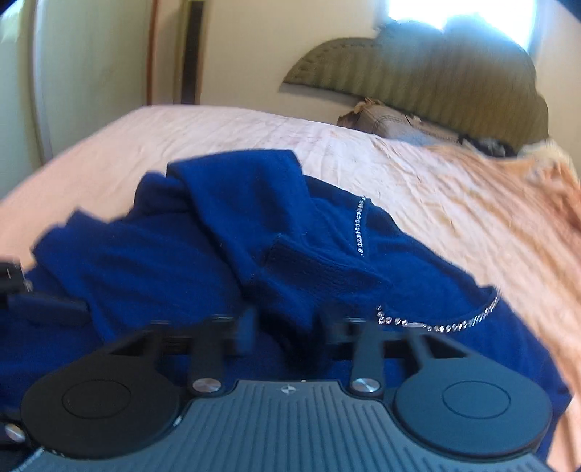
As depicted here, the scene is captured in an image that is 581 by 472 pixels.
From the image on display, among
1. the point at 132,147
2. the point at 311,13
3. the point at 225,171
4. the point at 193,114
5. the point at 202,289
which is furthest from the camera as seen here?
the point at 311,13

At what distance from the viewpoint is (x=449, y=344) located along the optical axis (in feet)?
0.23

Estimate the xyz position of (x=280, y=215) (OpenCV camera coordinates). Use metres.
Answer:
(-0.007, -0.023, 0.219)

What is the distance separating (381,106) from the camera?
3.554ft

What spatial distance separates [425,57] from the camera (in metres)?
1.01

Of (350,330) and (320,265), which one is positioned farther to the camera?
(320,265)

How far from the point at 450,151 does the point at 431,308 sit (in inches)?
23.05

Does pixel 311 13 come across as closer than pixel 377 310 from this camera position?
No

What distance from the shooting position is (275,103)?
125.5 cm

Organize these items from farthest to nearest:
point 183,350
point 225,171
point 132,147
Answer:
point 132,147 > point 225,171 > point 183,350

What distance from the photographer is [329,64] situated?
108.9cm

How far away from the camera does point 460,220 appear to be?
325 mm

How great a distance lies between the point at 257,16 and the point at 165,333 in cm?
142.9

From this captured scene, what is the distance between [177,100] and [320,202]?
1094 mm

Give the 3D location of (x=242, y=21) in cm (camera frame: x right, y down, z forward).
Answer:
(-22.5, -107.6, 97.0)

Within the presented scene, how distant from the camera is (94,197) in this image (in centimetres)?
22.6

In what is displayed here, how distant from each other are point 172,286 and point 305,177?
0.629 feet

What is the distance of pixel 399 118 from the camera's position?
0.96 metres

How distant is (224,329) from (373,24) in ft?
4.84

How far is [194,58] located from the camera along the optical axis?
0.90 metres

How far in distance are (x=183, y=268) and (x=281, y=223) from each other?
0.277 feet

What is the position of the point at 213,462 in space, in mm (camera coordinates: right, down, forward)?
(-13, 38, 34)

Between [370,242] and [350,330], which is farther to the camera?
[370,242]
